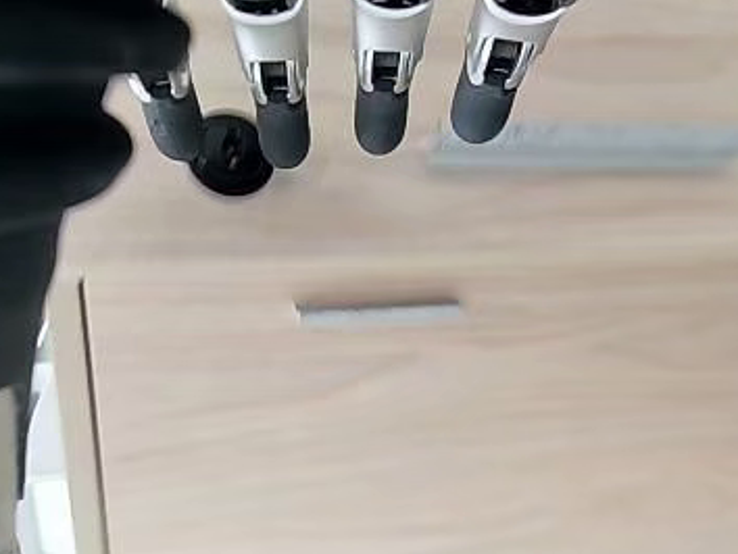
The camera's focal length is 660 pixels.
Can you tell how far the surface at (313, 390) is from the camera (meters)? 0.440
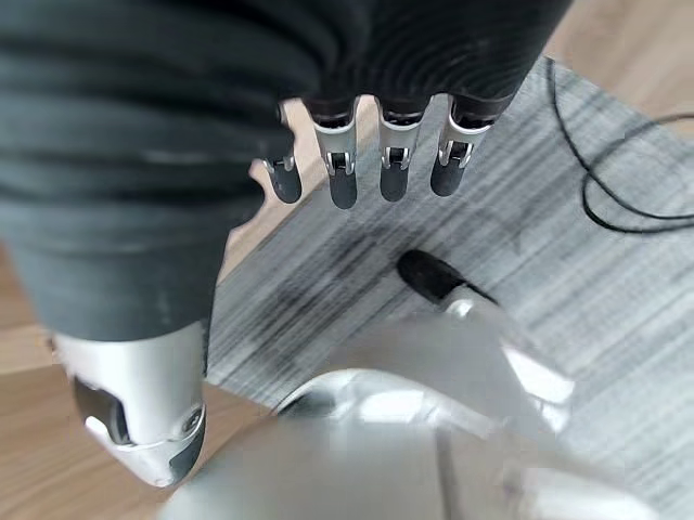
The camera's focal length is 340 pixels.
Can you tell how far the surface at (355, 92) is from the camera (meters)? 0.079
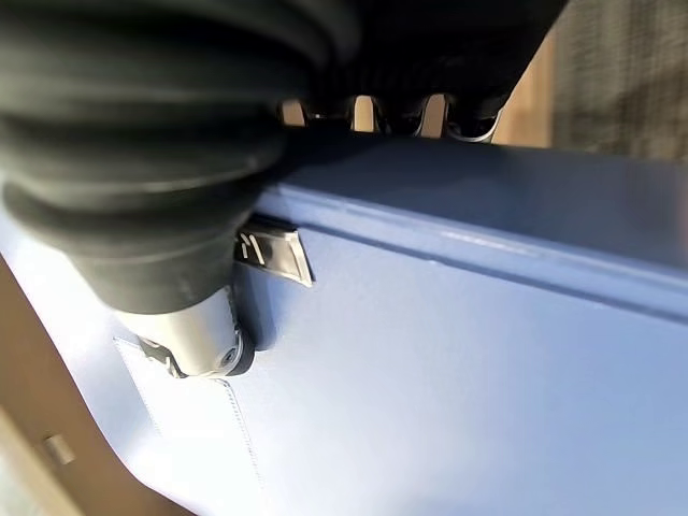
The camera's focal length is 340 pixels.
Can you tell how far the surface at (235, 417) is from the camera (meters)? 0.129
